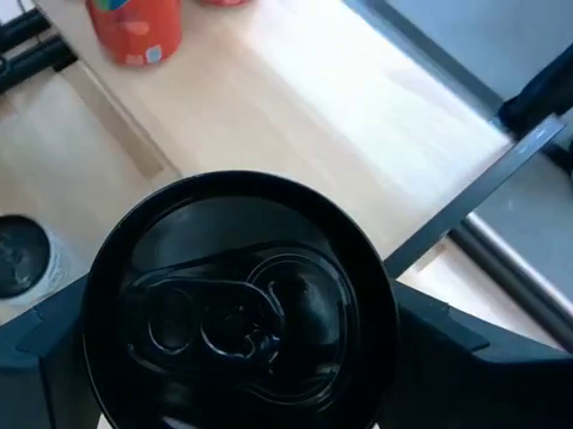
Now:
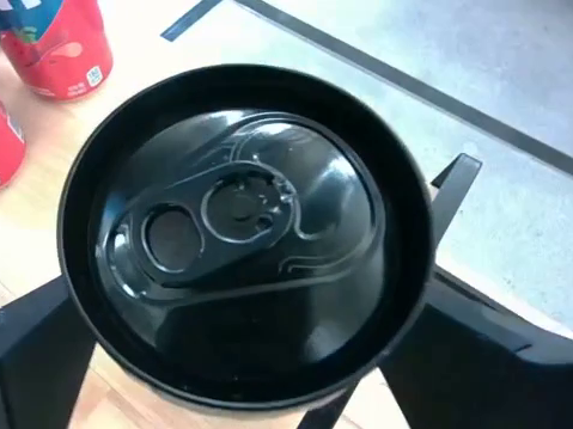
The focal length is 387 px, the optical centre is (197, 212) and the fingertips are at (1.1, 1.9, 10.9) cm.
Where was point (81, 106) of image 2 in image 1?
[230, 15]
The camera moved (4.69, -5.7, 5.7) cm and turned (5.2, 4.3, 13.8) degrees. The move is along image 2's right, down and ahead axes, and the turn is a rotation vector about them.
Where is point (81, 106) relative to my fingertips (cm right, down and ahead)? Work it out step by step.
Same point in image 1: (230, 15)
Lens distortion: small
With the camera's turn undone = (230, 15) rotated by (-5.2, -4.3, -13.8) degrees = (159, 58)
Parallax in x = 159 - 81 = 78 px
Pixels from centre = 159 - 197 = -38 px
Depth = (focal length × move right - pixels from centre × move ahead) / parallax = (387 × 4.69 - (-38) × 5.7) / 78 = (1815.03 - (-216.6)) / 78 = 2031.63 / 78 = 26.0 cm
Right of the camera = (x - centre x) × depth / focal length = (81 - 197) × 26.0 / 387 = -7.8 cm
Down from the camera = (y - centre y) × depth / focal length = (106 - 212) × 26.0 / 387 = -7.1 cm
From the fingertips = (right, down, depth) - fingertips = (-7.8, -7.1, 26.0) - (1.1, 1.9, 10.9) = (-8.9, -9.0, 15.1) cm
Between the fingers? no
